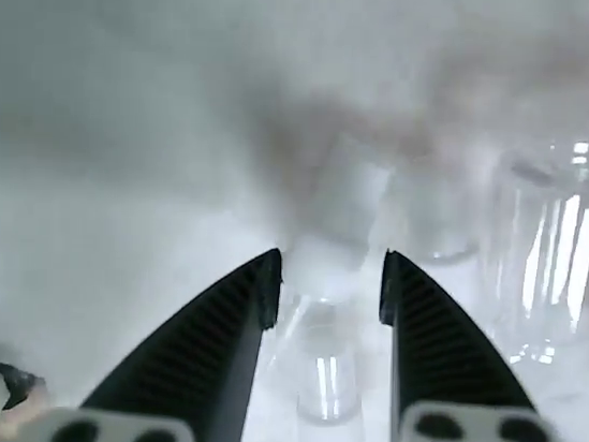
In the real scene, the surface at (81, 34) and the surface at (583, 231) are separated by 15.6 centimetres, point to point.
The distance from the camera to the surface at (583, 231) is 15.0 centimetres.
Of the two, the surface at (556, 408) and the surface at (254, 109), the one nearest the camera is the surface at (254, 109).
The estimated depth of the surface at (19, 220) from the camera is 14.2 centimetres.
